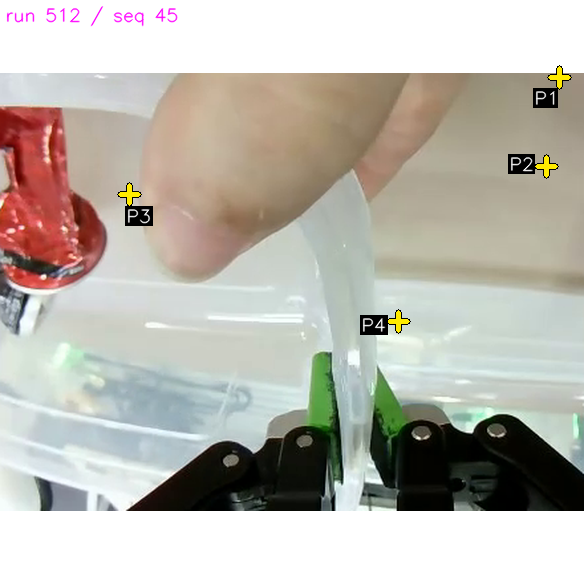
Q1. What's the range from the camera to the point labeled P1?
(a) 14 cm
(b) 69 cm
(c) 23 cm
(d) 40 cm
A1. (c) 23 cm

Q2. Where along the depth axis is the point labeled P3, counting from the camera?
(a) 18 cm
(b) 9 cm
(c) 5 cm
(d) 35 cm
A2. (d) 35 cm

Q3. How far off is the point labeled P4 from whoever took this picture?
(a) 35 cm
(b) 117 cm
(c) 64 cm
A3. (a) 35 cm

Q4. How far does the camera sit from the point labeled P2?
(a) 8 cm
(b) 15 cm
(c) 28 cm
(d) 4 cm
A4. (c) 28 cm

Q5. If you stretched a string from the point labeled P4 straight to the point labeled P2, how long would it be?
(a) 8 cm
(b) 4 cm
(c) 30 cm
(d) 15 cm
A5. (d) 15 cm

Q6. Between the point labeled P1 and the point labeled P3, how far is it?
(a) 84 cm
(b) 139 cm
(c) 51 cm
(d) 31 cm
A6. (d) 31 cm

